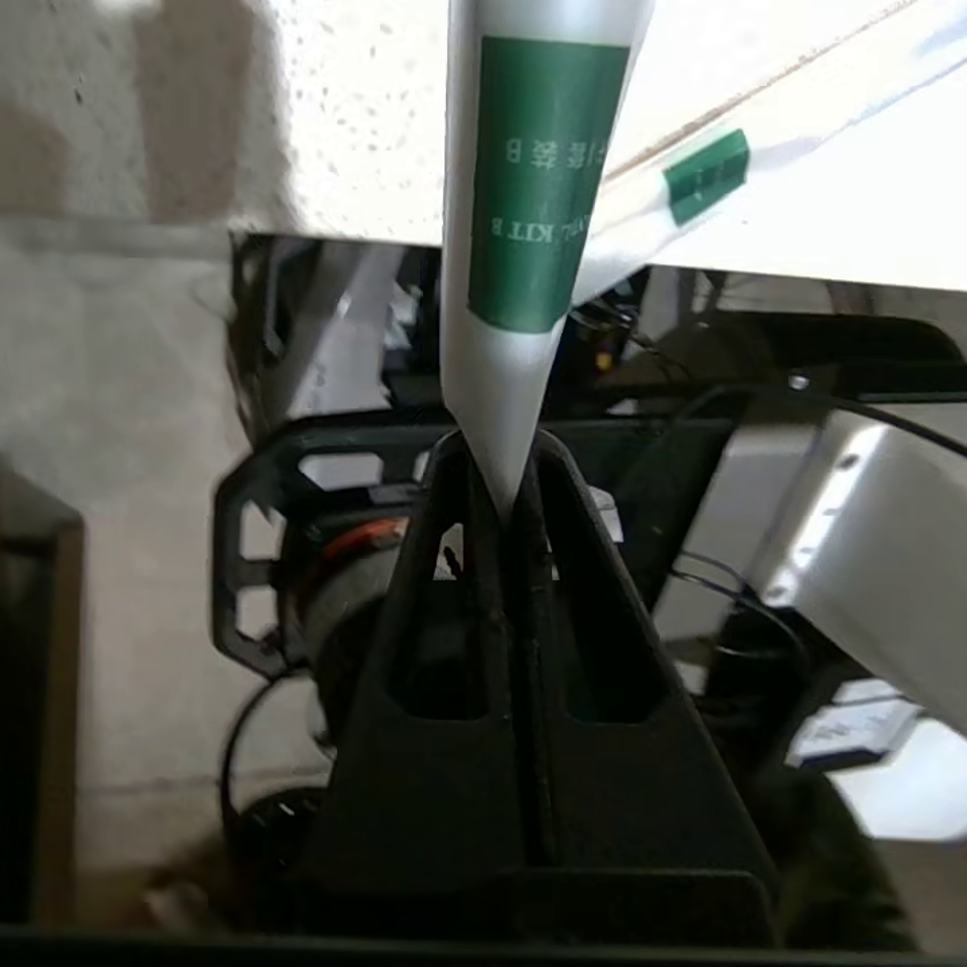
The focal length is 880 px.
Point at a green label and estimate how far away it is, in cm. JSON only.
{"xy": [707, 176], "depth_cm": 29.3}
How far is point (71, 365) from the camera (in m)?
0.907
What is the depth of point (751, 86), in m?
0.289
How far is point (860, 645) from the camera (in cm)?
48.3
